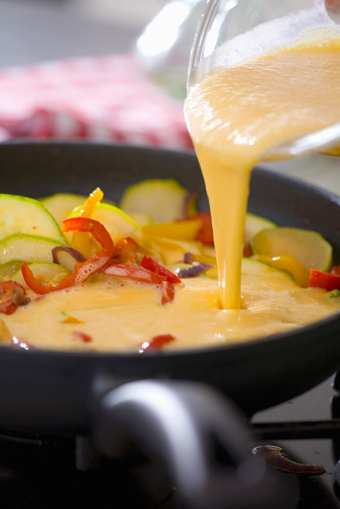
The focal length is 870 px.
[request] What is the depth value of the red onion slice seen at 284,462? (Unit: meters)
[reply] 0.413m.
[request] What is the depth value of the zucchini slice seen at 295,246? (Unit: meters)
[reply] 0.563m.
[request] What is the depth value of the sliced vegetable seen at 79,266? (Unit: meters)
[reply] 0.495m.
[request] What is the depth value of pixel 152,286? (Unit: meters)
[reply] 0.492m.
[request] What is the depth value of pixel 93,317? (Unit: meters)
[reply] 0.448m.
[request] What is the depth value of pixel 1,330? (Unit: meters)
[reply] 0.440m.
